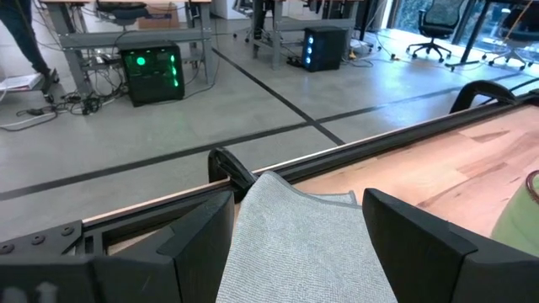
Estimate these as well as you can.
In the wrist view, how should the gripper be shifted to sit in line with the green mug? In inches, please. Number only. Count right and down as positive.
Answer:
+6.5, +2.5
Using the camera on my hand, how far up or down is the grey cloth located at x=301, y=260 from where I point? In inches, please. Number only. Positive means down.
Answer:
+4.3
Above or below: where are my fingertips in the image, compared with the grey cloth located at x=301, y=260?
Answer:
above
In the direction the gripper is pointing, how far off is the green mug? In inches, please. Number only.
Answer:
2.7
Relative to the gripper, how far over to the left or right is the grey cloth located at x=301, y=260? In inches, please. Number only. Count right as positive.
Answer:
+0.6
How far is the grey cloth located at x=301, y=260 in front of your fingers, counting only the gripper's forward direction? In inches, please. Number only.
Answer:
3.6
